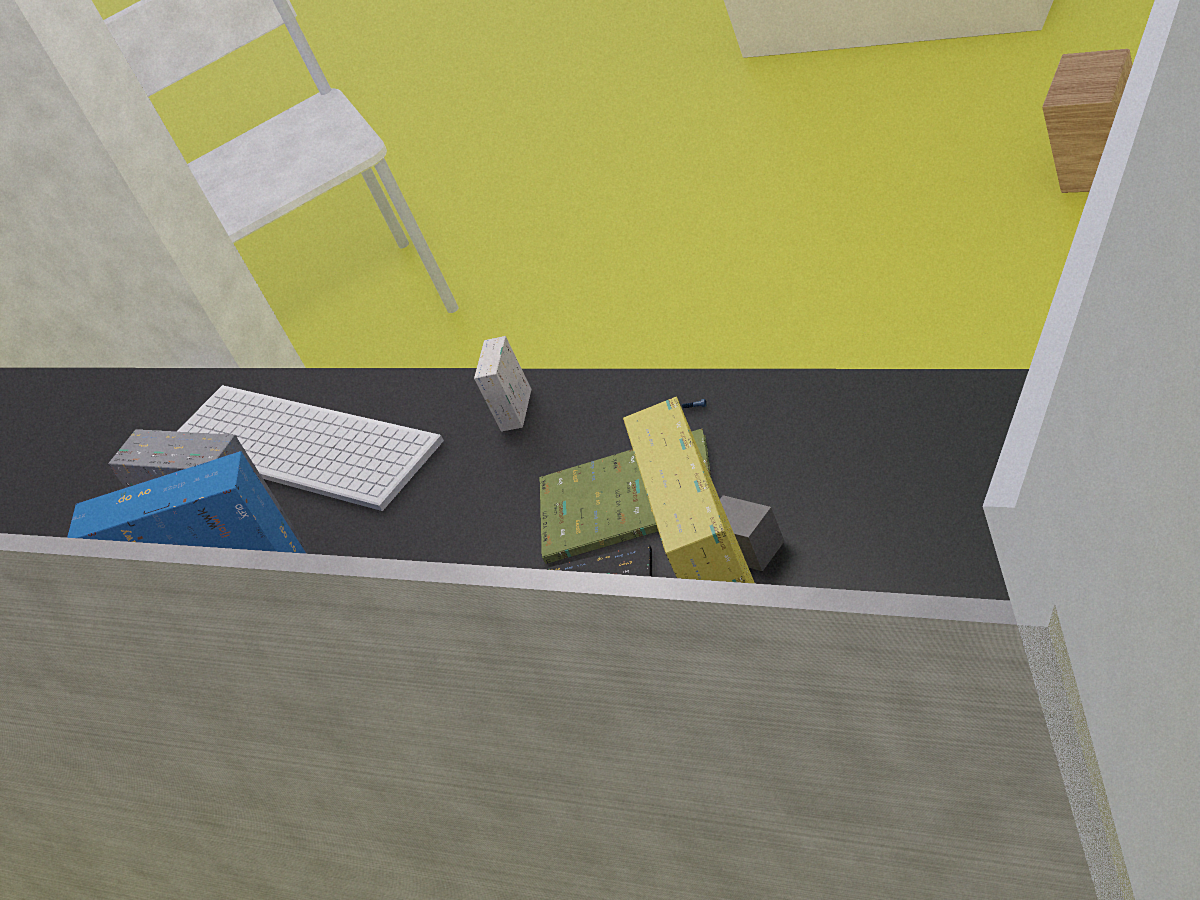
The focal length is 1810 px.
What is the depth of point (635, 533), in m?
2.052
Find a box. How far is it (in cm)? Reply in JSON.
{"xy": [503, 383], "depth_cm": 224.3}
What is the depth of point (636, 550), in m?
2.025
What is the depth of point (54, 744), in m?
1.914
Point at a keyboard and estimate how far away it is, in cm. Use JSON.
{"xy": [318, 445], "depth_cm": 238.1}
